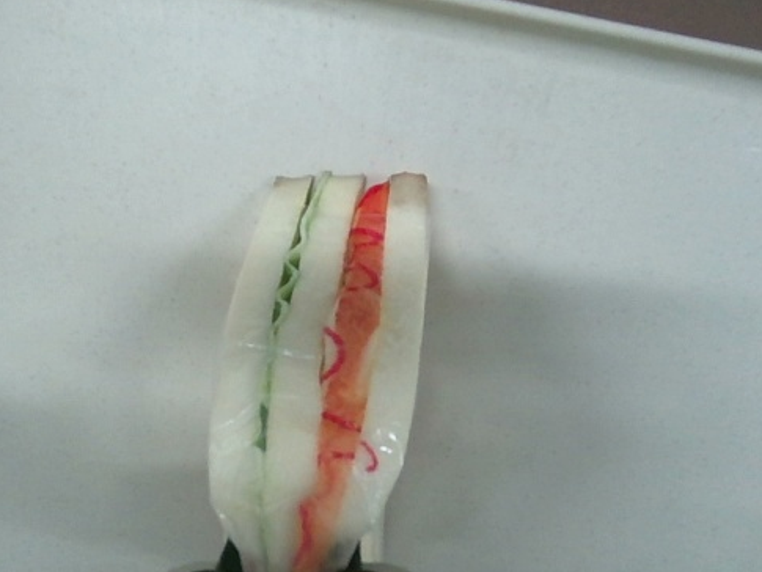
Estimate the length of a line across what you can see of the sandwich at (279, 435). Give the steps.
True size ≈ 4.1 cm
Edges: (209, 426), (403, 452)
Apparent size = √((403 - 209)² + (452 - 426)²) = 196 px
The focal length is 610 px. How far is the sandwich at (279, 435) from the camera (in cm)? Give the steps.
Depth = focal length × true size / apparent size = 610 × 4.1 / 196 = 12.8 cm
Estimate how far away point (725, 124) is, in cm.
18.0
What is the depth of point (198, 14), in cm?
17.2
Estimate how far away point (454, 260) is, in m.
0.192
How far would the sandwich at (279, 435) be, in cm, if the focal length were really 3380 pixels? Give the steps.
Depth = focal length × true size / apparent size = 3380 × 4.1 / 196 = 70.7 cm
